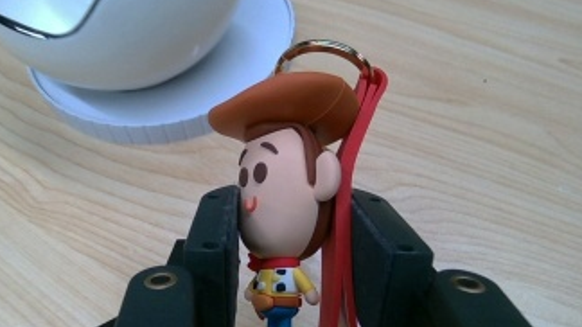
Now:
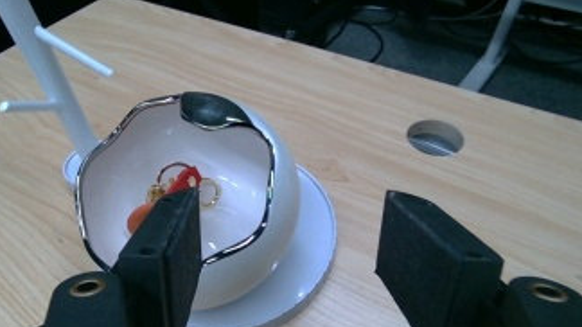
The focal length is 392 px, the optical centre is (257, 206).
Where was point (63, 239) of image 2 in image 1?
out of view
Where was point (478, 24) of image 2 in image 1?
out of view
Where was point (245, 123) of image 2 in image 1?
out of view
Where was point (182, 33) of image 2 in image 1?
out of view
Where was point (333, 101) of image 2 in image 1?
out of view
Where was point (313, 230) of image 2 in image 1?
[268, 24]
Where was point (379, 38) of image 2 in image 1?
out of view
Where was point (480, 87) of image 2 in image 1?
out of view
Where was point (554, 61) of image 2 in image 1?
out of view
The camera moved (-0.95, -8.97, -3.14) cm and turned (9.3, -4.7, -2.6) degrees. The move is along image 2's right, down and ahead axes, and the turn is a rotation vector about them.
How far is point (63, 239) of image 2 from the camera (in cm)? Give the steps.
Match in image 1: out of view, so can't triangulate
Depth: about 32.0 cm
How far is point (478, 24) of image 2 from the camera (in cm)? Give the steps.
Match in image 1: out of view, so can't triangulate
Depth: about 162.0 cm
